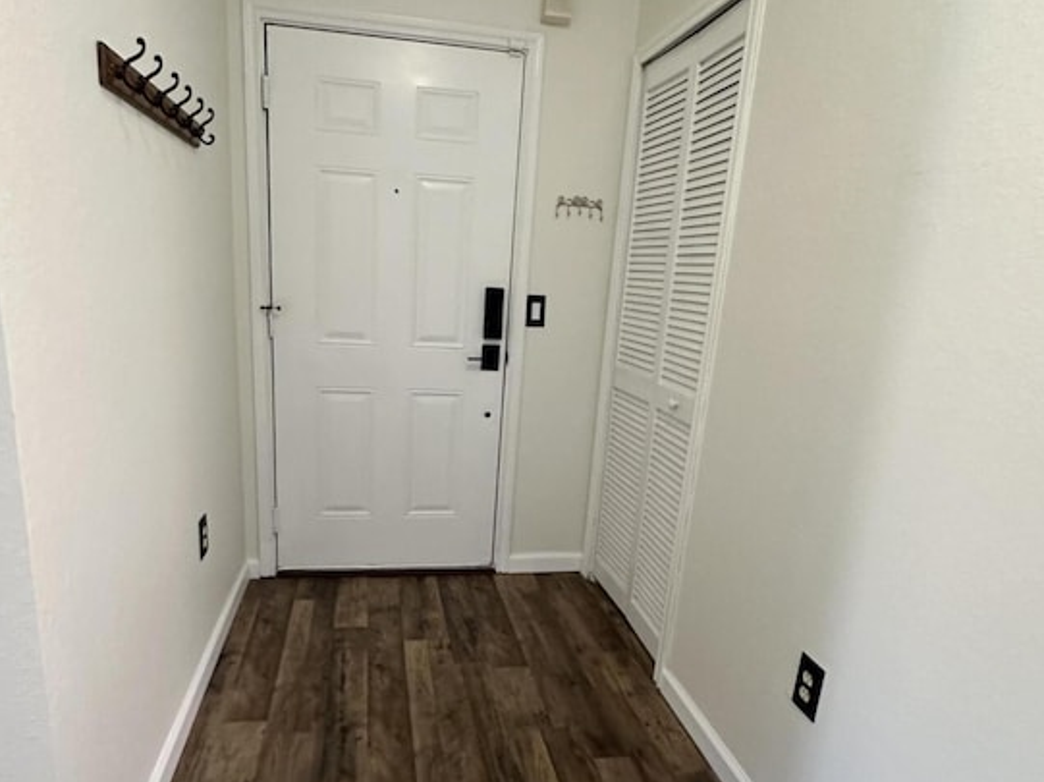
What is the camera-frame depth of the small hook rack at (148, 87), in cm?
142.9
